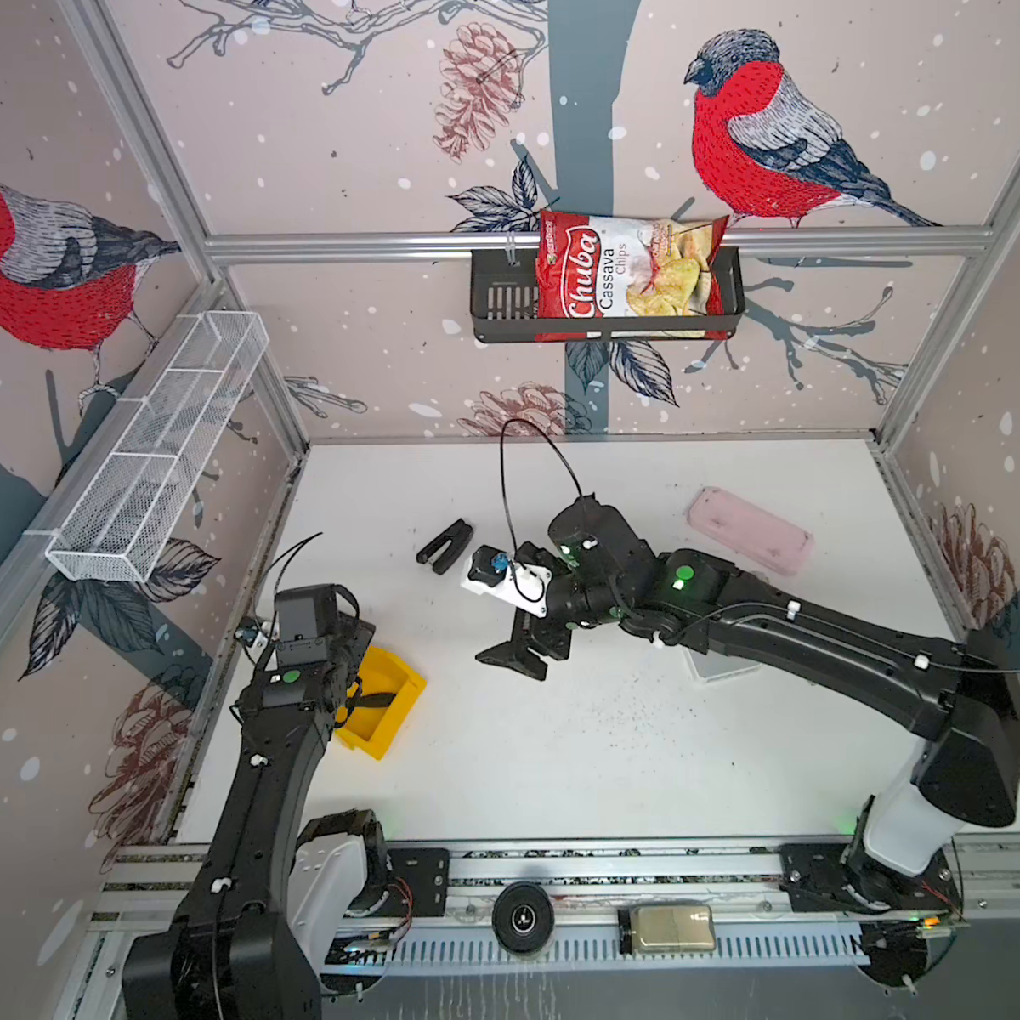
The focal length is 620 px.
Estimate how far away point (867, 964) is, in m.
0.702
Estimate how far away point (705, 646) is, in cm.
53.1
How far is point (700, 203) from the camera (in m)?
0.934
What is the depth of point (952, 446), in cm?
107.8
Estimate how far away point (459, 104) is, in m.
0.832
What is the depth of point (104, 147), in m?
0.786
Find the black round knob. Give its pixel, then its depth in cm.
(523, 913), 63.0 cm
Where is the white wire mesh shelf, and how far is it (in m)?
(110, 527), 0.710 m
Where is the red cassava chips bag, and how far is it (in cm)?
(590, 265), 89.1 cm
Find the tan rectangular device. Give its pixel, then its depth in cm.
(677, 926), 68.6 cm
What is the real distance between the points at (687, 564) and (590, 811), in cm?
44.4
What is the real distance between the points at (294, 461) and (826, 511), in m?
1.044
